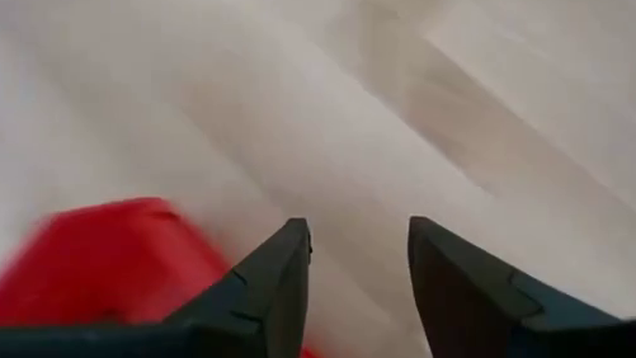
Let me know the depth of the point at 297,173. ~0.262 meters
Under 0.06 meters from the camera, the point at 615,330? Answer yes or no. yes
